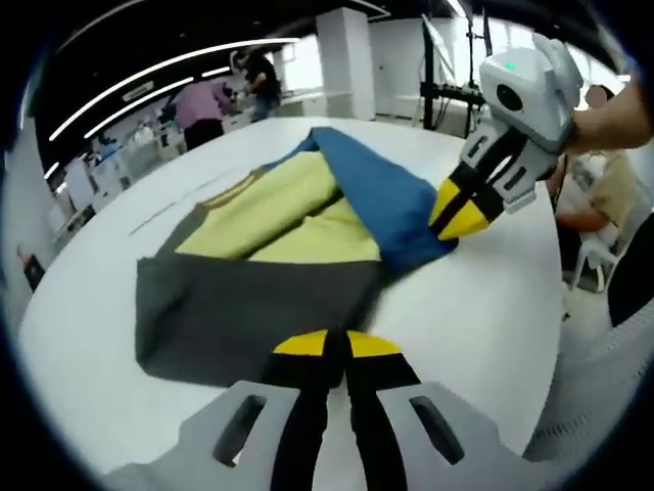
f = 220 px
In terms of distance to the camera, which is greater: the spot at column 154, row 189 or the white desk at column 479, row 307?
spot at column 154, row 189

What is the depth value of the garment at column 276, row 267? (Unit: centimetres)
17

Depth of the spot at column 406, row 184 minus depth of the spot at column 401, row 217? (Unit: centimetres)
3

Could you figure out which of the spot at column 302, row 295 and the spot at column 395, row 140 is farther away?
spot at column 395, row 140

